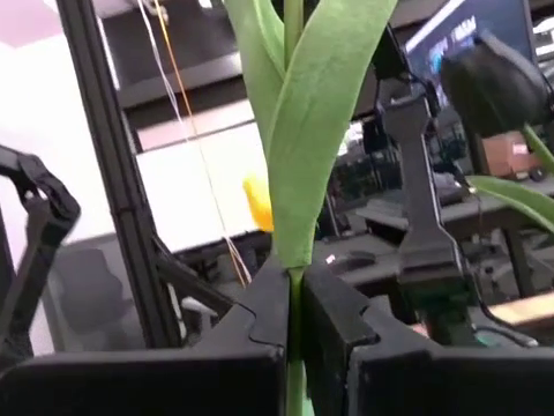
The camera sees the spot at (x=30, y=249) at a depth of 52.9 cm.
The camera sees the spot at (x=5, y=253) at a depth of 208.5 cm.
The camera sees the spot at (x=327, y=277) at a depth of 8.9 cm.
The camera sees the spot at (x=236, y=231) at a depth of 313.7 cm.
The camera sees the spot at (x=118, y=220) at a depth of 47.6 cm.
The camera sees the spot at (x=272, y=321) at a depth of 6.7 cm.
